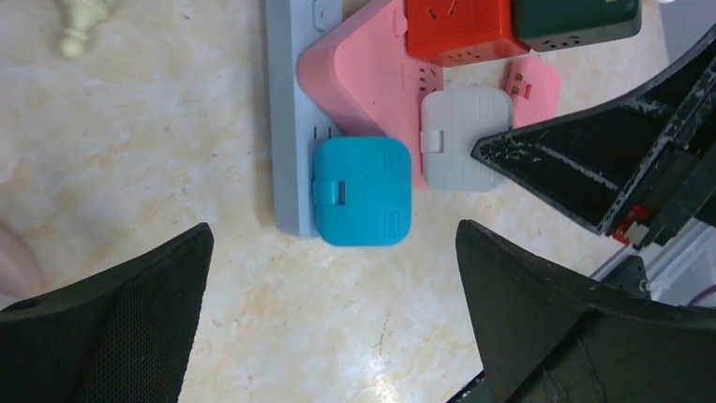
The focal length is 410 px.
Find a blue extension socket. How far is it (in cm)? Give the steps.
Position in the image: (361, 168)
Endpoints: (362, 138), (362, 246)
Apparent span = 246 - 138 = 108 px
Real span ~ 6.3 cm
Depth = focal length * real span / apparent span = 410 * 6.3 / 108 = 23.9 cm
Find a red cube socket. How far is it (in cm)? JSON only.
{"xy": [460, 33], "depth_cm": 23.3}
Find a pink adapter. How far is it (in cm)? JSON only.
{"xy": [364, 80], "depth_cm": 23.1}
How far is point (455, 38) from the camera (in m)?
0.235
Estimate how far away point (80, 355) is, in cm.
6.8
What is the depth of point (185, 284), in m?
0.118
